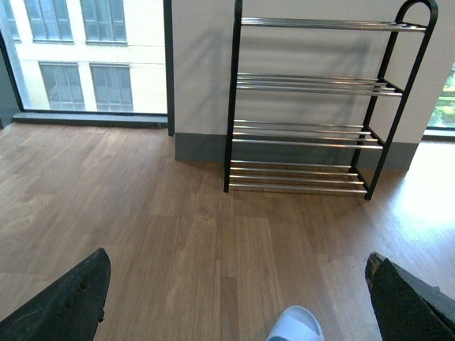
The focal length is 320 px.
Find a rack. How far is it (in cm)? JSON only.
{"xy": [242, 174], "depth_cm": 116.2}
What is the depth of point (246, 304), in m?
0.69
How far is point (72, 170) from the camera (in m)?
1.21
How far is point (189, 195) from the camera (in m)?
1.04
